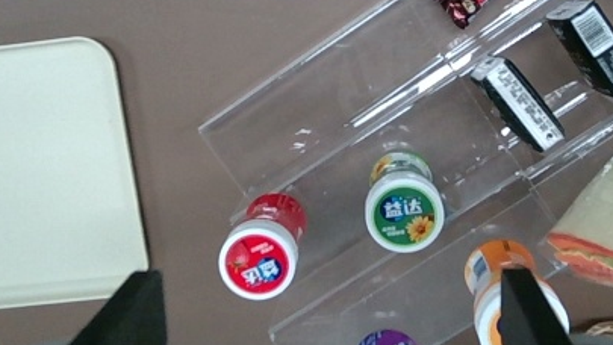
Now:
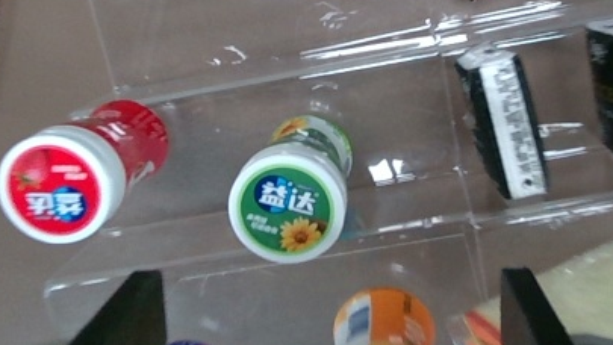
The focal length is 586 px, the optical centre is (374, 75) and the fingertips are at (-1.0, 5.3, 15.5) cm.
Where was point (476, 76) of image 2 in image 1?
[486, 82]
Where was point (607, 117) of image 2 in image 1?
[584, 71]
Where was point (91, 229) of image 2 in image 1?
[288, 279]
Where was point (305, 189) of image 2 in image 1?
[411, 197]
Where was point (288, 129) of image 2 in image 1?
[380, 167]
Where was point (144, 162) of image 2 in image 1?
[296, 228]
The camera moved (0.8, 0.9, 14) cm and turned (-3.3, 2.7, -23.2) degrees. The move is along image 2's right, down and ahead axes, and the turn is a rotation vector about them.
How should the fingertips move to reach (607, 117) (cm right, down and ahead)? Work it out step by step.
Same point in image 1: (584, 71)
Lens distortion: small
With the camera's turn undone = (584, 71) rotated by (3.3, -2.7, 23.2) degrees = (545, 115)
Parallax in x = 545 - 607 = -62 px
Pixels from centre = 545 - 374 = 171 px
Depth = (focal length * move right - pixels from centre * move ahead) / parallax = (586 * 0.8 - 171 * 14) / (-62) = (468.8 - 2394) / (-62) = -1925.2 / (-62) = 31.1 cm
Right of the camera = (x - centre x) * depth / focal length = (607 - 374) * 31.1 / 586 = 12.4 cm
Down from the camera = (y - centre y) * depth / focal length = (117 - 75) * 31.1 / 586 = 2.2 cm
Offset = (right, down, depth) - fingertips = (12.4, 2.2, 31.1) - (-1.0, 5.3, 15.5) = (13.4, -3.1, 15.6) cm
Is that point where the fingertips would close? no
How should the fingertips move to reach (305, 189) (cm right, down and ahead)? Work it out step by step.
Same point in image 1: (411, 197)
Lens distortion: small
With the camera's turn undone = (411, 197) rotated by (3.3, -2.7, 23.2) degrees = (340, 162)
Parallax in x = 340 - 305 = 35 px
Pixels from centre = 340 - 374 = -34 px
Depth = (focal length * move right - pixels from centre * move ahead) / parallax = (586 * 0.8 - (-34) * 14) / 35 = (468.8 - (-476)) / 35 = 944.8 / 35 = 27.0 cm
Right of the camera = (x - centre x) * depth / focal length = (305 - 374) * 27.0 / 586 = -3.2 cm
Down from the camera = (y - centre y) * depth / focal length = (189 - 75) * 27.0 / 586 = 5.3 cm
Offset = (right, down, depth) - fingertips = (-3.2, 5.3, 27.0) - (-1.0, 5.3, 15.5) = (-2.2, 0.0, 11.5) cm
Is that point where the fingertips would close? no
